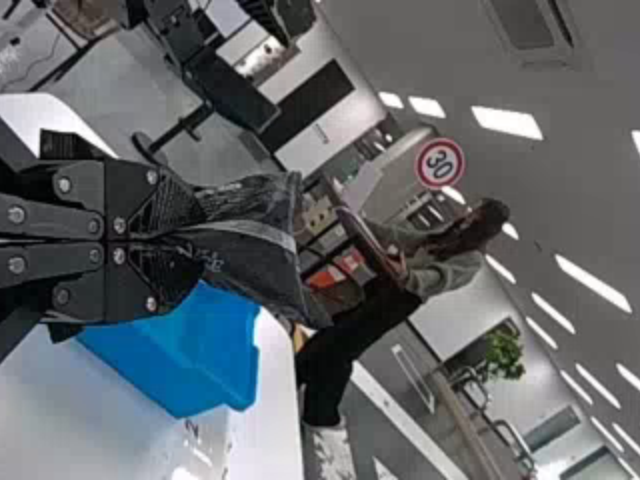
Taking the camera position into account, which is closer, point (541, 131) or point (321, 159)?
point (541, 131)

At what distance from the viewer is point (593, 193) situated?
140.07 inches

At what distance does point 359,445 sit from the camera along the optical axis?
2945 mm

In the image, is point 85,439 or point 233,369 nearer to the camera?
point 85,439

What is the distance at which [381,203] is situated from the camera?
563.9 centimetres

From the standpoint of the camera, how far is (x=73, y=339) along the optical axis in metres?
0.400

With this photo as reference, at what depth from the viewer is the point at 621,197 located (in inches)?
128.88

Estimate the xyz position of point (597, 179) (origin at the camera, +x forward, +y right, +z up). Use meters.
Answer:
(3.367, 2.230, 0.491)

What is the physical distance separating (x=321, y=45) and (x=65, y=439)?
21.944ft

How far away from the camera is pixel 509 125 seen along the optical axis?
3.940m

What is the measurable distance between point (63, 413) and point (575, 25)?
308.7 cm

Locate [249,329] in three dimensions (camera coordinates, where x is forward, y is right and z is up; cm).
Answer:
(54.7, -8.8, -11.1)

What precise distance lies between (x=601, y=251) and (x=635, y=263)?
416 millimetres

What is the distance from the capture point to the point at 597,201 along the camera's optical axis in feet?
11.802

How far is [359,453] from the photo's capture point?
2839mm

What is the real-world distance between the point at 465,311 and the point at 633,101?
18.129 feet
